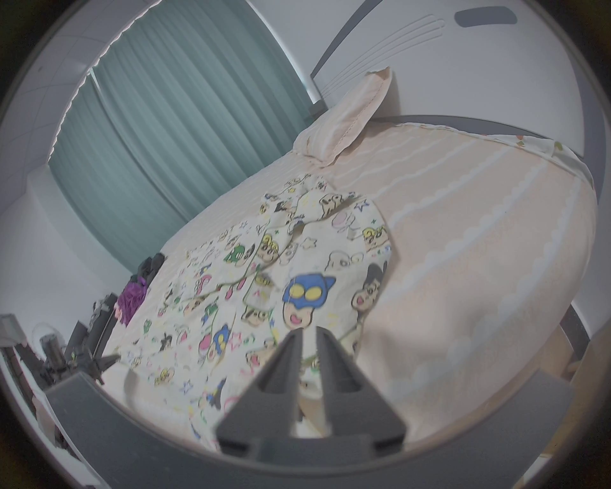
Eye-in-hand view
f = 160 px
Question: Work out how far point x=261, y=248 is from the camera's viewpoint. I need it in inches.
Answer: It's roughly 10.2 inches from the lens.

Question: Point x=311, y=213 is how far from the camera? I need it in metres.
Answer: About 0.262 metres.

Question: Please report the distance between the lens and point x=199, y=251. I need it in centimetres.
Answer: That's 48.9 centimetres.

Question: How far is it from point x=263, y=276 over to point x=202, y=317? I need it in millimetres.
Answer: roughly 130 millimetres

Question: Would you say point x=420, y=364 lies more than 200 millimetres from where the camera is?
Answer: no

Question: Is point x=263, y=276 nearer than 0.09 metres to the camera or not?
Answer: no

